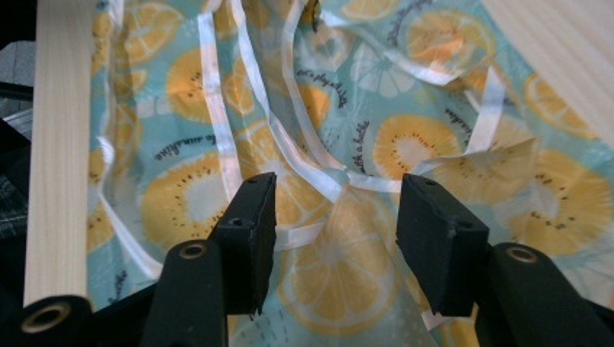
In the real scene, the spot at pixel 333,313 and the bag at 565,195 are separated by 5 inches, point to point.
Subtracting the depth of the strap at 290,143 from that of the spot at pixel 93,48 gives 3 inches.
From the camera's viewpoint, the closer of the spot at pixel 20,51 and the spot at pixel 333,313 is the spot at pixel 333,313.
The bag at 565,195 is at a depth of 6 inches.
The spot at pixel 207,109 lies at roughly 8 inches from the camera.
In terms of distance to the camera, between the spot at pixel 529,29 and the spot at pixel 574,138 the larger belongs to the spot at pixel 529,29.
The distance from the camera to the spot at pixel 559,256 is 6 inches.
